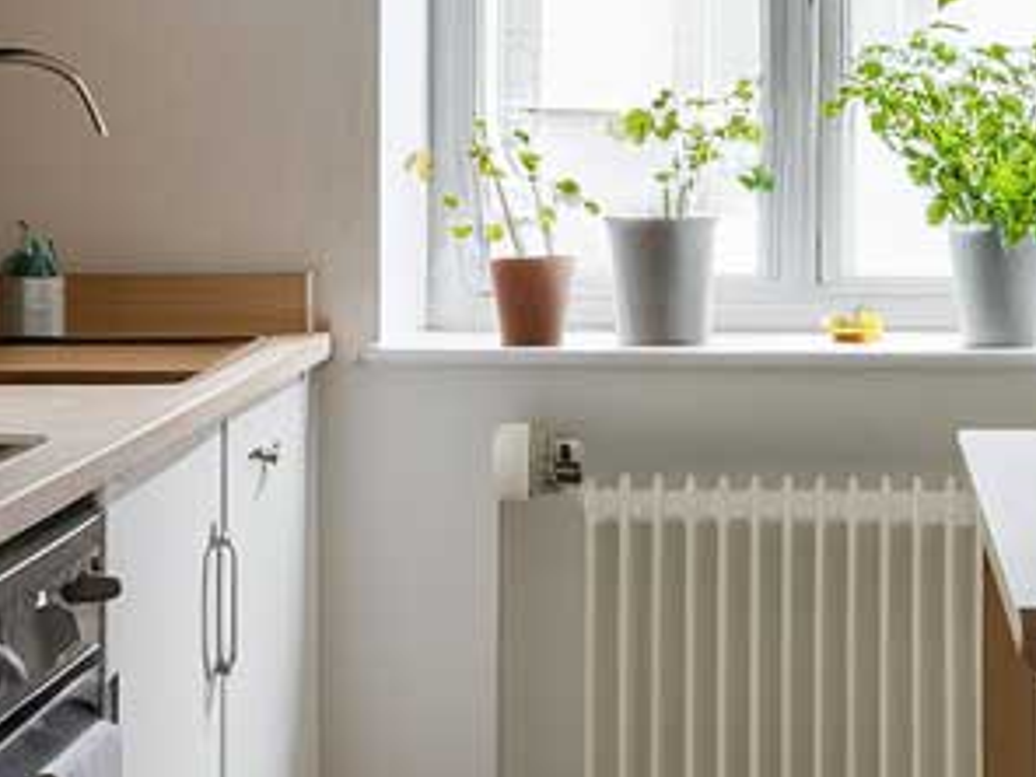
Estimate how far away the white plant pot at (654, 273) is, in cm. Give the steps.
Edges: (660, 213), (660, 349)
Physical size: about 18.5 cm
Apparent size = 349 - 213 = 136 px
Focal length: about 3090 px
Depth = focal length * physical size / apparent size = 3090 * 18.5 / 136 = 420.3 cm
